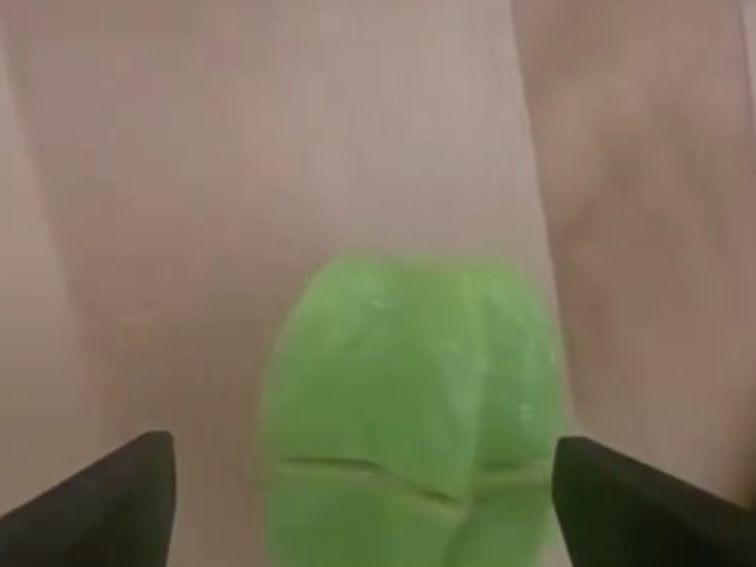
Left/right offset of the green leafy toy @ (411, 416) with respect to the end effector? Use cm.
For the green leafy toy @ (411, 416): 0.6cm to the right.
